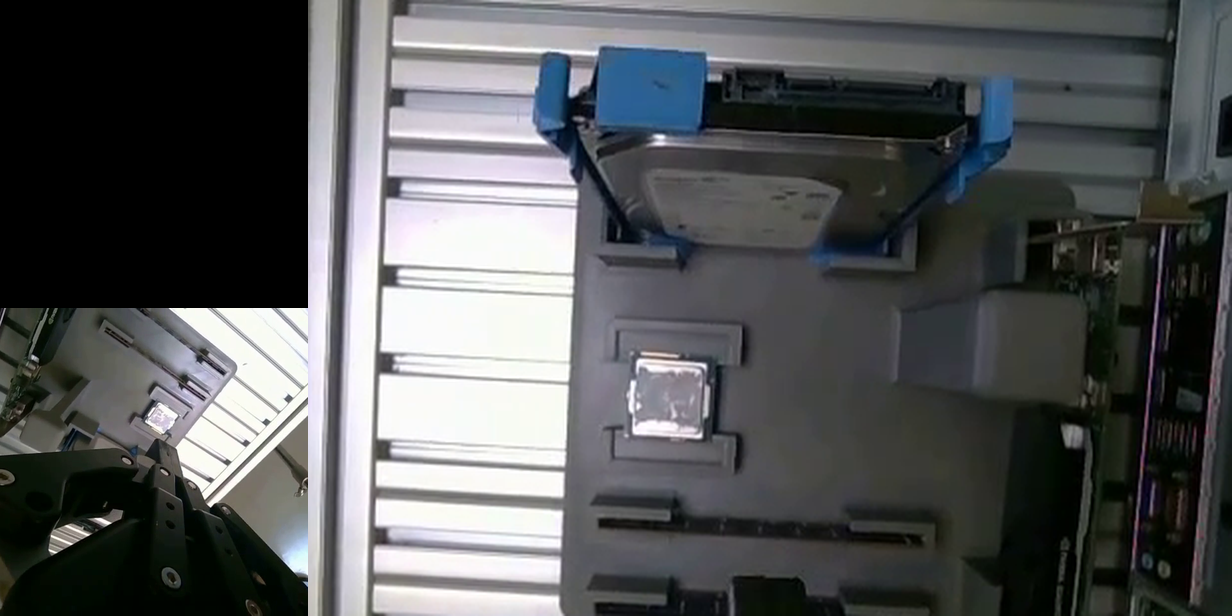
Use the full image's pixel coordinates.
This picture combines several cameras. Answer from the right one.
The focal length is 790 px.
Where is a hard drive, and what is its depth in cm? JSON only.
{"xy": [739, 200], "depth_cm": 25.1}
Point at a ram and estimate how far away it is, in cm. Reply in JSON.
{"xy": [760, 522], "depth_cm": 34.6}
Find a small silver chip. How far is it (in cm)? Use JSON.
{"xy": [667, 397], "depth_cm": 33.3}
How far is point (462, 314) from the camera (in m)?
0.351
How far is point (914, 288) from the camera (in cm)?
34.1
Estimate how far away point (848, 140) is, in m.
0.196
